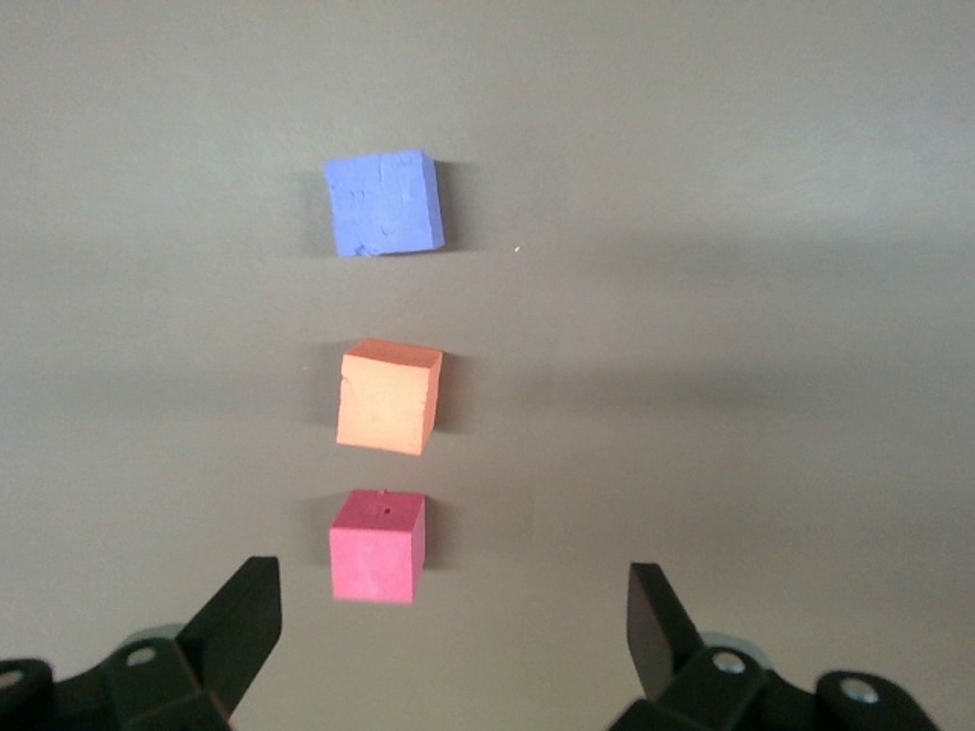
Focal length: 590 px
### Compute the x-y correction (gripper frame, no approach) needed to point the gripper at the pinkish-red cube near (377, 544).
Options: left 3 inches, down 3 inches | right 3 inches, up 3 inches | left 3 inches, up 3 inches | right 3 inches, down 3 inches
left 3 inches, down 3 inches

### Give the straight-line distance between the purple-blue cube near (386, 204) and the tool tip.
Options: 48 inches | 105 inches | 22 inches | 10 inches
10 inches

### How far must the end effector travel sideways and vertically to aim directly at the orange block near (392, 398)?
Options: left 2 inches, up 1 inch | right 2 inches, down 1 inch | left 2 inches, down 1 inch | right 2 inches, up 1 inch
left 2 inches, up 1 inch

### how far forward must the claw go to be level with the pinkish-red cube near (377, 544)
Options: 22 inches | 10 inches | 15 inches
10 inches

